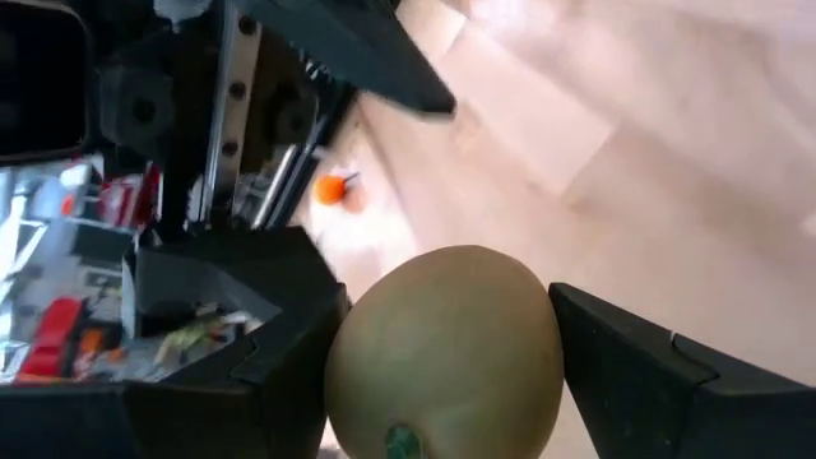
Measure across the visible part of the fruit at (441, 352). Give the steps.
Real span: about 4.7 cm
Opposite edges: (330, 352), (560, 352)
Apparent span = 560 - 330 = 230 px
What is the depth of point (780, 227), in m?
0.13
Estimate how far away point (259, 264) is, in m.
0.13
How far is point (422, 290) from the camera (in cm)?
8.2
